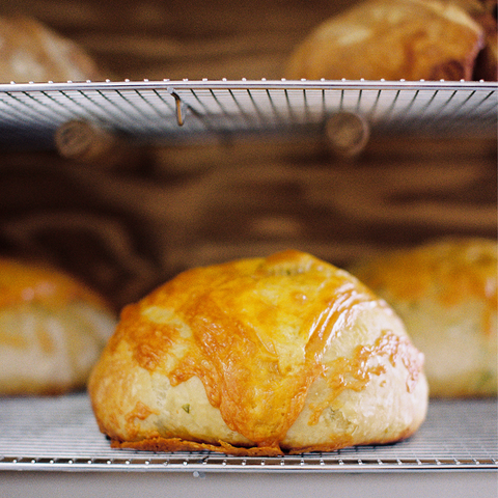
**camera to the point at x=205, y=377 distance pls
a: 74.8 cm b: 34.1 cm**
b

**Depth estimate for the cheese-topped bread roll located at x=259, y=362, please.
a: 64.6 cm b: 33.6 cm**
b

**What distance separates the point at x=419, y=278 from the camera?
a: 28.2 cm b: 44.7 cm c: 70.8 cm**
b

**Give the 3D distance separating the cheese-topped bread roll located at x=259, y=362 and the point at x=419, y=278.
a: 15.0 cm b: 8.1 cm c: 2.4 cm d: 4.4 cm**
a

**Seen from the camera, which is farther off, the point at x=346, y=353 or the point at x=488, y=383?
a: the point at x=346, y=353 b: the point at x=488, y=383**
b

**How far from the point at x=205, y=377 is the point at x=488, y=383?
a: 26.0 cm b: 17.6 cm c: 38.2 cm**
b

